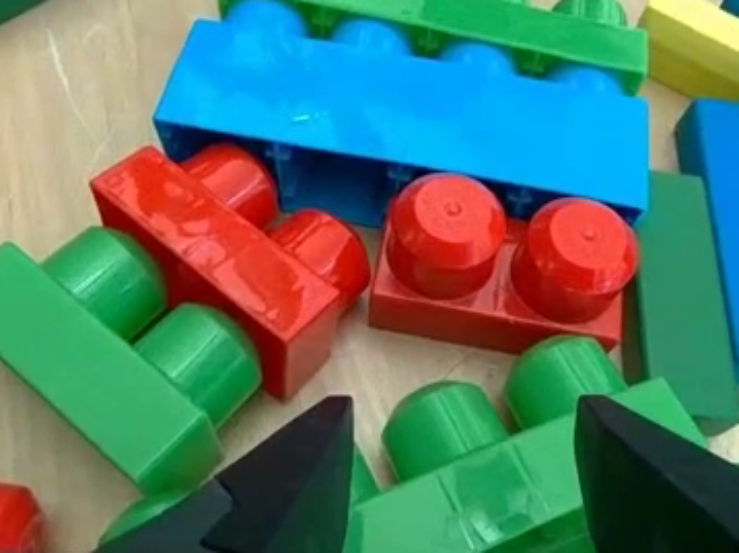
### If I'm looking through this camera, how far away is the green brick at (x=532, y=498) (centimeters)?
13.0 cm

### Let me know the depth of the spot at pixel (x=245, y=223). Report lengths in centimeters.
15.6 cm

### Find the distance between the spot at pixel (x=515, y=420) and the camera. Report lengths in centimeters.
16.7 cm

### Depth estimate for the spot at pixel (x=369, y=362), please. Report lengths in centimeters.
17.5 cm

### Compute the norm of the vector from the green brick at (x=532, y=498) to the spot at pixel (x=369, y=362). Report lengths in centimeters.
5.9 cm

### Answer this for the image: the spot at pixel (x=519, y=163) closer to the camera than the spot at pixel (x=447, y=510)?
no

